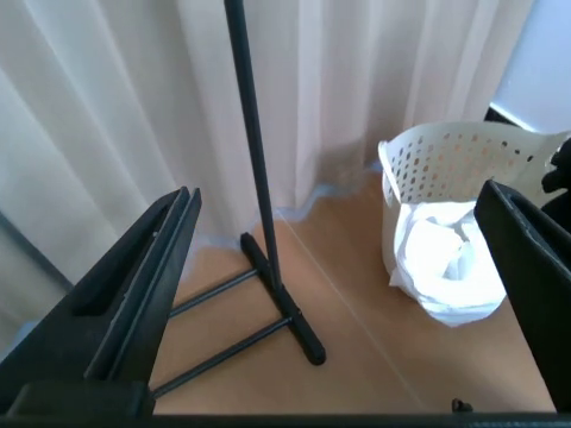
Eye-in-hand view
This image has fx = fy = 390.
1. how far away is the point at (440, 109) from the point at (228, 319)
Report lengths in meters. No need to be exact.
0.90m
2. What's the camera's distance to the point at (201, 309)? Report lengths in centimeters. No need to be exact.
100cm
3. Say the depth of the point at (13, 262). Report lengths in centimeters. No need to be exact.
76cm
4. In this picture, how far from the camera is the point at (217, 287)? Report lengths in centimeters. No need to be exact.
102cm
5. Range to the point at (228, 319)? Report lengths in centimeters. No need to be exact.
97cm
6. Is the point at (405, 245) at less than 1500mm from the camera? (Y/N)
Y
